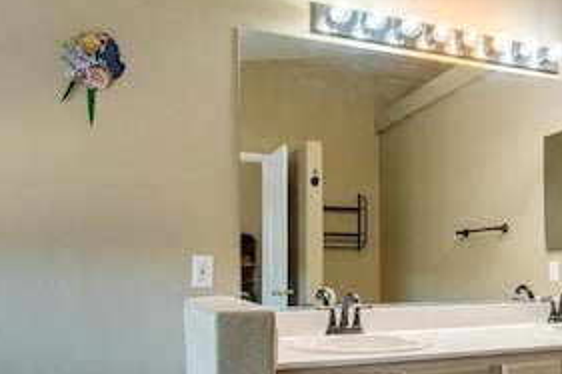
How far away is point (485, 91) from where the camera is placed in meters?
2.58

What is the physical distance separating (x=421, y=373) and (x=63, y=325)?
113 centimetres

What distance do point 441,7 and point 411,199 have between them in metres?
0.82

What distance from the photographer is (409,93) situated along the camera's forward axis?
2452 mm

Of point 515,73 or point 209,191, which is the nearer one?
point 209,191

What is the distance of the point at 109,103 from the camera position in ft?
6.53

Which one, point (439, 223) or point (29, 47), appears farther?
point (439, 223)

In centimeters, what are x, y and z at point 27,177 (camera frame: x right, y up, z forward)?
(-75, 2, 191)

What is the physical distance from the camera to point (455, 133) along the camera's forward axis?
2.54m

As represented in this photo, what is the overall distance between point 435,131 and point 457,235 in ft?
1.56

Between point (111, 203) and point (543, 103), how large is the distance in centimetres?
199

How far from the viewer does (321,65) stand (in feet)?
7.66

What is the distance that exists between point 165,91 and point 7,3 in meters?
0.49

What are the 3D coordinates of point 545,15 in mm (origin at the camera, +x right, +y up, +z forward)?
(1241, 800, 2604)

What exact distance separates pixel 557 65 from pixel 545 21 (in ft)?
0.68

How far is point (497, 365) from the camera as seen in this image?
1.77m

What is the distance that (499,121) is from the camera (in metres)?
2.62

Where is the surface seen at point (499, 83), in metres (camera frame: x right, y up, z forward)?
(1.03, 0.48, 2.61)

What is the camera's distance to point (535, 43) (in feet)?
8.44

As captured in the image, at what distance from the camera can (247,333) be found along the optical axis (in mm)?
1373
